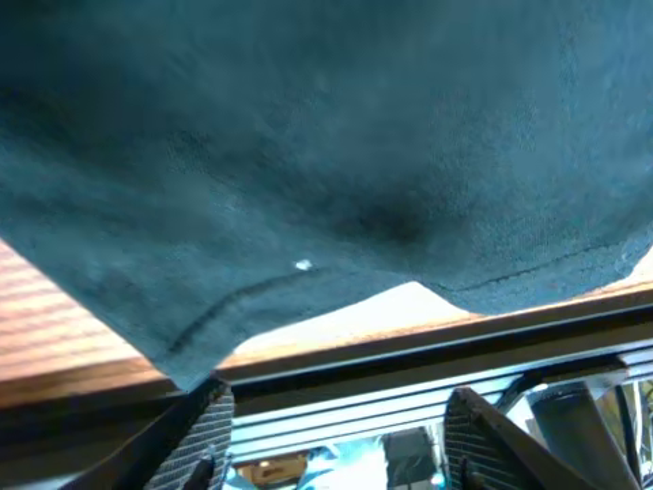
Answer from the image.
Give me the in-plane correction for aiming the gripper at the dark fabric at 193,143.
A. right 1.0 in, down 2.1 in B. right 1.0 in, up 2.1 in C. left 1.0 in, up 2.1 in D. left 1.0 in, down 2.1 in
C. left 1.0 in, up 2.1 in

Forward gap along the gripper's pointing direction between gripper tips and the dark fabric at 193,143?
0.4 in

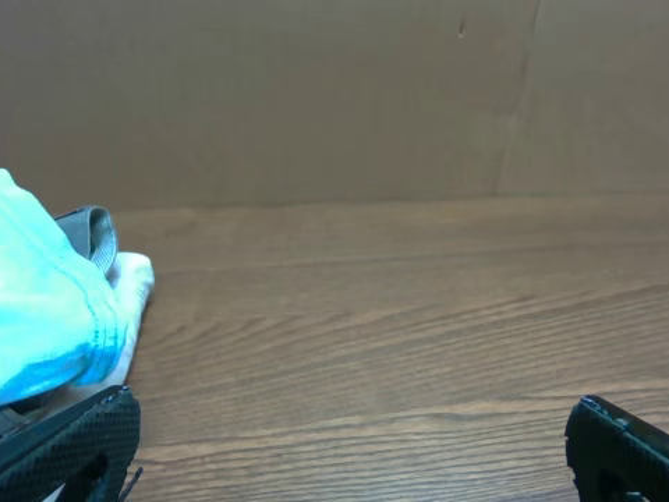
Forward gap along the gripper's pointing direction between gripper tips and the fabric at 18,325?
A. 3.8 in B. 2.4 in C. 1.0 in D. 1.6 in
A. 3.8 in

